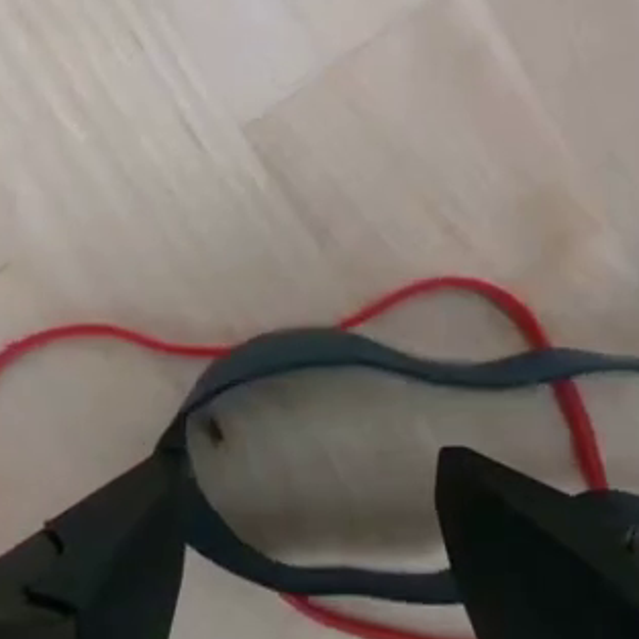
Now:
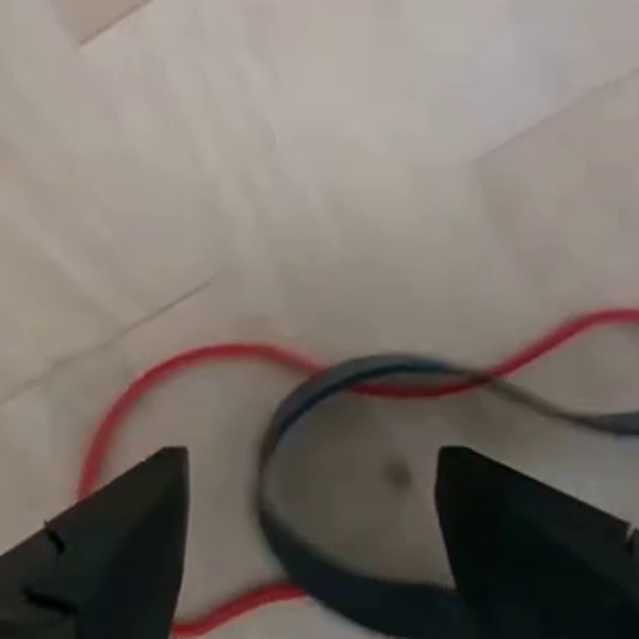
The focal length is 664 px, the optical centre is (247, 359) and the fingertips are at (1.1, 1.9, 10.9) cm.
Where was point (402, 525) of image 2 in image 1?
[225, 475]
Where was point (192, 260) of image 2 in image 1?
out of view
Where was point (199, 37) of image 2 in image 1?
out of view
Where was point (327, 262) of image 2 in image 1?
[125, 239]
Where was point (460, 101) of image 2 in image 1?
[228, 67]
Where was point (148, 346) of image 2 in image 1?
out of view
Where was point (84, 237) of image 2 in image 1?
out of view
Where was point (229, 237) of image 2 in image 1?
[22, 220]
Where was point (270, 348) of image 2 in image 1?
[109, 328]
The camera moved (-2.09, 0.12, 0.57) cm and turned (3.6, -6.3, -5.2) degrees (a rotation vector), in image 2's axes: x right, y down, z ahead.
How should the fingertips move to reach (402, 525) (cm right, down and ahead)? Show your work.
In image 1: (225, 475)
Lens distortion: small
Without the rotation = (225, 475) rotated by (-3.6, 6.3, 5.2) degrees = (286, 520)
Parallax in x = 286 - 402 = -116 px
Pixels from centre = 286 - 247 = 39 px
Depth = (focal length × move right - pixels from centre × move ahead) / parallax = (664 × (-2.09) - 39 × 0.57) / (-116) = (-1387.76 - 22.23) / (-116) = -1409.99 / (-116) = 12.2 cm
Right of the camera = (x - centre x) × depth / focal length = (402 - 247) × 12.2 / 664 = 2.8 cm
Down from the camera = (y - centre y) × depth / focal length = (525 - 359) × 12.2 / 664 = 3.0 cm
Offset = (right, down, depth) - fingertips = (2.8, 3.0, 12.2) - (1.1, 1.9, 10.9) = (1.7, 1.1, 1.3) cm
Between the fingers? maybe
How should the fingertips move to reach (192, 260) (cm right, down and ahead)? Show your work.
In image 1: out of view, so can't triangulate
Estimated depth ≈ 11.4 cm
Right of the camera = (x - centre x) × depth / focal length = (192 - 247) × 11.4 / 664 = -0.9 cm
Down from the camera = (y - centre y) × depth / focal length = (260 - 359) × 11.4 / 664 = -1.7 cm
Offset = (right, down, depth) - fingertips = (-0.9, -1.7, 11.4) - (1.1, 1.9, 10.9) = (-2.0, -3.6, 0.5) cm
Between the fingers? no
